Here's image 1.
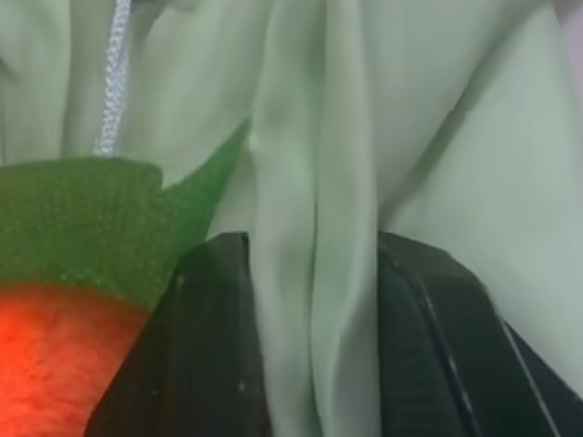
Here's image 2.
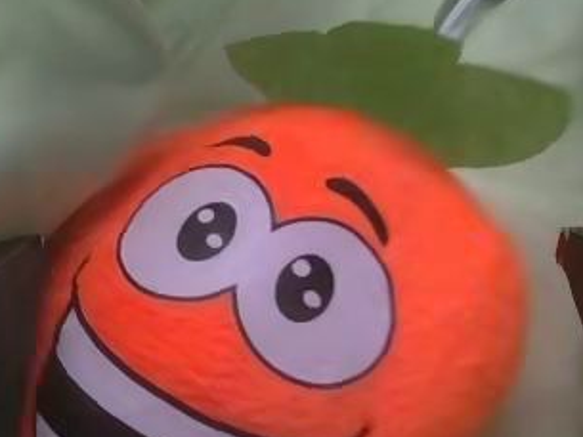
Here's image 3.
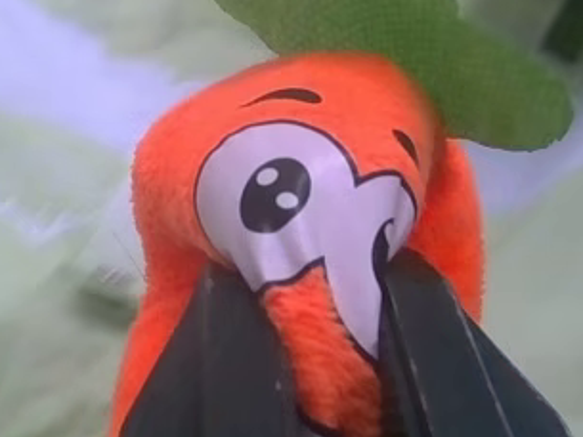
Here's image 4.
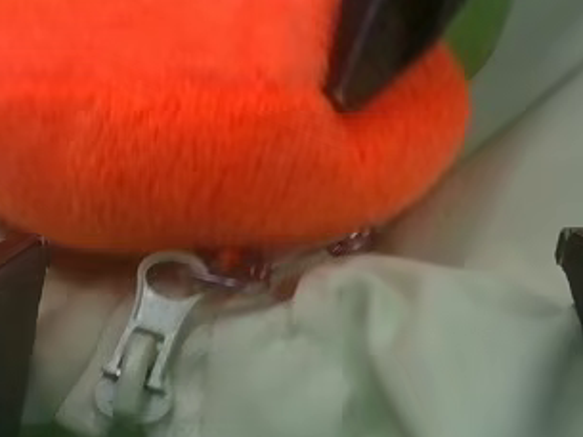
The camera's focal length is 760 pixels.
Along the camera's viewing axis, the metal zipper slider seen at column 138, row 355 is 9.1 cm out.
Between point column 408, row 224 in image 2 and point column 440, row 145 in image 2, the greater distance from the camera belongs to point column 440, row 145 in image 2.
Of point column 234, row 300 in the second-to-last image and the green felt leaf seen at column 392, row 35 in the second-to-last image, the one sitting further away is the green felt leaf seen at column 392, row 35 in the second-to-last image.
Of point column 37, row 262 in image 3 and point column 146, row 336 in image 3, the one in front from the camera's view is point column 146, row 336 in image 3.
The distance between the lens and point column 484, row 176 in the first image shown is 10.4 cm.
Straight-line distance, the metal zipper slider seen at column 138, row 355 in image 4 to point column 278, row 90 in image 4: 3.8 cm.
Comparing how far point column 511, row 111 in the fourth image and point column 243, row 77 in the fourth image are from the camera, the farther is point column 511, row 111 in the fourth image.
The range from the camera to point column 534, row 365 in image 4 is 9.3 cm.
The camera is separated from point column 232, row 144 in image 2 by 9.9 cm.
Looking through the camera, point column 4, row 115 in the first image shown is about 11.8 cm away.
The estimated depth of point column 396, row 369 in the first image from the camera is 7.8 cm.
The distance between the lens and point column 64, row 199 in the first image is 9.1 cm.
